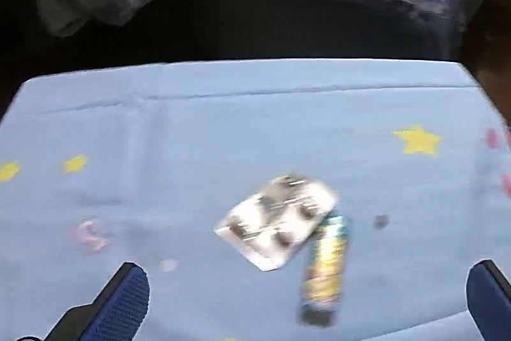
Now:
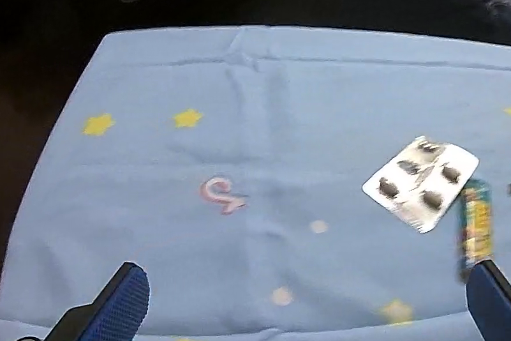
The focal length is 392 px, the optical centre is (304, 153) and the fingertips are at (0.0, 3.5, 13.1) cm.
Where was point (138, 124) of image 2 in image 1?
[37, 170]
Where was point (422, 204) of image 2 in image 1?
[272, 242]
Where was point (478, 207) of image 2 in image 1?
[330, 244]
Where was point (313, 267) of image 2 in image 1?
[158, 303]
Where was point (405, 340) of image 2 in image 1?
out of view
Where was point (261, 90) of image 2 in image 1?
[142, 132]
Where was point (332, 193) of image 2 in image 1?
[187, 233]
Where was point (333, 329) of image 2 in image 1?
out of view
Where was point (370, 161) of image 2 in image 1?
[228, 200]
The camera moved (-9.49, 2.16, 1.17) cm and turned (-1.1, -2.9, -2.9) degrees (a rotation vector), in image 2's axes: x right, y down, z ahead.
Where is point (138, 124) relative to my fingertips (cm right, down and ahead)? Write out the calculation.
Match in image 1: (37, 170)
Lens distortion: too large to triangulate
Depth ≈ 29.9 cm
Right of the camera ≈ -13.6 cm
Down from the camera ≈ -2.4 cm
Offset = (right, down, depth) - fingertips = (-13.6, -2.4, 29.9) - (0.0, 3.5, 13.1) = (-13.6, -5.9, 16.8) cm
Between the fingers? no
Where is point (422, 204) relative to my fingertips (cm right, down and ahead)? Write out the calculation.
Match in image 1: (272, 242)
Lens distortion: small
Corrected for the turn = (272, 242) rotated by (1.1, 2.9, 2.9) degrees = (288, 233)
Shift in x = 288 - 422 = -134 px
Pixels from centre = 288 - 304 = -16 px
Depth = (focal length · move right - pixels from centre · move ahead) / shift = (392 · (-9.49) - (-16) · 1.17) / (-134) = (-3720.08 - (-18.72)) / (-134) = -3701.36 / (-134) = 27.6 cm
Right of the camera ≈ 8.6 cm
Down from the camera ≈ 3.7 cm
Offset = (right, down, depth) - fingertips = (8.6, 3.7, 27.6) - (0.0, 3.5, 13.1) = (8.6, 0.2, 14.5) cm
Between the fingers? no
